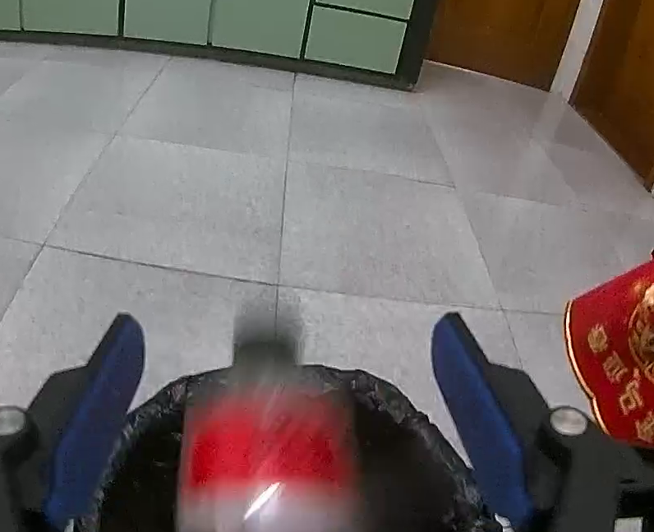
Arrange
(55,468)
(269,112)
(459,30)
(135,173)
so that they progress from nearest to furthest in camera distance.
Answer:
(55,468), (135,173), (269,112), (459,30)

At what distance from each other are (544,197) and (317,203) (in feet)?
2.573

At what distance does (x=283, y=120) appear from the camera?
1.555 metres

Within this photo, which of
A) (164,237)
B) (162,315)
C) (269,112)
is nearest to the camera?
(162,315)

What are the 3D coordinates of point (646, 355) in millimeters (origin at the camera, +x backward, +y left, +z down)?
(-138, -103, 32)

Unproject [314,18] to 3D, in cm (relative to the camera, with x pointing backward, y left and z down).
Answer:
(-174.4, 3.9, -92.8)

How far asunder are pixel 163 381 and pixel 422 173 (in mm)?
991

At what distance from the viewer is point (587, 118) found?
231.7cm

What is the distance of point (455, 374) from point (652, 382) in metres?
0.085

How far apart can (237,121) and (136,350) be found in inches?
58.29

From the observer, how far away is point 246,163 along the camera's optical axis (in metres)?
1.325

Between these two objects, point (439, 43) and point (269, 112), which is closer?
point (269, 112)

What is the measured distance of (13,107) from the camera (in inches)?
51.58

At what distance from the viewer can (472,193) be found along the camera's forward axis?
4.740 feet

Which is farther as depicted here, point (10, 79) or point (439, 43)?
point (439, 43)

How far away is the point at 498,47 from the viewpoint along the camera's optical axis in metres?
2.371

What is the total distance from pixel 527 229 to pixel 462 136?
540mm

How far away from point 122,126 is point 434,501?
131.2 cm

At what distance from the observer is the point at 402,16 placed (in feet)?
5.739

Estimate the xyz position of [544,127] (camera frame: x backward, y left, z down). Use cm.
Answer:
(-202.2, -96.9, -58.2)

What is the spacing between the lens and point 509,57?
241.5 centimetres

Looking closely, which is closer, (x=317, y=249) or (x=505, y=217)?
(x=317, y=249)

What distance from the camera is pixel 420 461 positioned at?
0.452m
